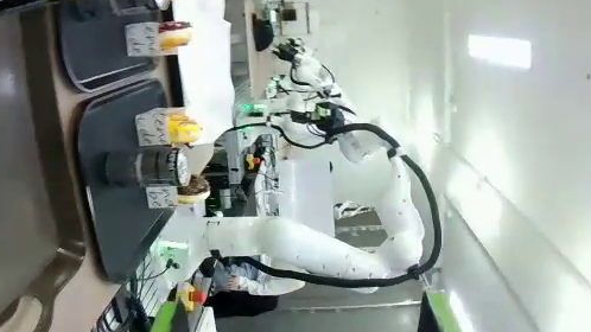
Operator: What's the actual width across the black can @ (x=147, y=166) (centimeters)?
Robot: About 4.9cm.
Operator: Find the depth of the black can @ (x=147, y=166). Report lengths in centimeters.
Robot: The black can @ (x=147, y=166) sits about 53.7cm away.
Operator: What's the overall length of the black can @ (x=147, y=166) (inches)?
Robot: Probably 4.4in.
